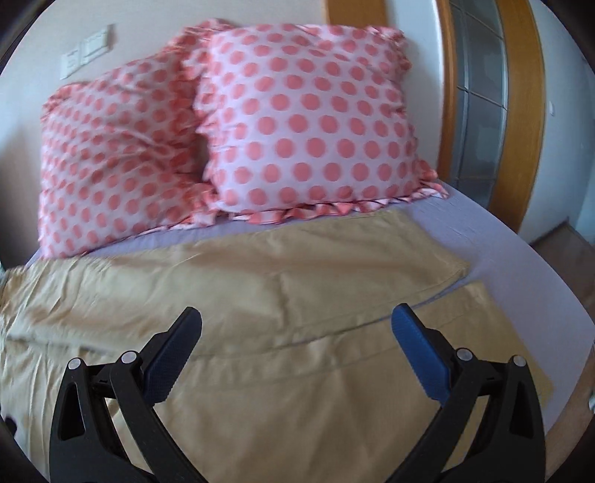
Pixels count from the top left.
(1) How do point (245, 413) and point (446, 75) compare, which is closer to the camera?
Solution: point (245, 413)
(2) What depth does the camera see point (413, 93) at? (in centimetres) No need to be exact. Digits only.
Solution: 44
(3) Is point (469, 99) located more distant from the camera compared to point (234, 384)? Answer yes or no.
Solution: Yes.
(4) Camera distance of point (132, 122)? (in centimetres) No need to be exact. Digits only.
Solution: 29
(5) How far into the scene is point (163, 139), counting from the camera? (in centimetres) No need to be exact. Digits only.
Solution: 35
(6) How far off is point (163, 139) from point (132, 122)? (in centimetres) No need to be exact. Digits only.
Solution: 7
